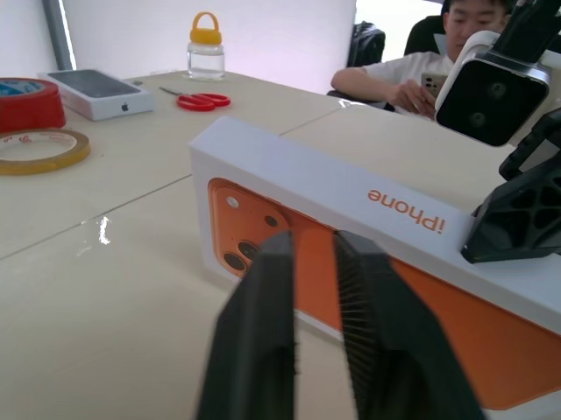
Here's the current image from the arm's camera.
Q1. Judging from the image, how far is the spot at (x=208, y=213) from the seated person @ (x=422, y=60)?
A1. 113cm

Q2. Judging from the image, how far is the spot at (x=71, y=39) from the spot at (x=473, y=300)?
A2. 102cm

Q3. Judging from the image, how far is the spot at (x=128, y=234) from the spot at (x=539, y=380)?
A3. 26cm

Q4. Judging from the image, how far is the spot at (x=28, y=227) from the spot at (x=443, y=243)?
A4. 29cm

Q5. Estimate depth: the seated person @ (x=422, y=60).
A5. 108cm

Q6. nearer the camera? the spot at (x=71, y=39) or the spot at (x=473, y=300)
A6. the spot at (x=473, y=300)

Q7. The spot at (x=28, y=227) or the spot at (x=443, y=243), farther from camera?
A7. the spot at (x=28, y=227)

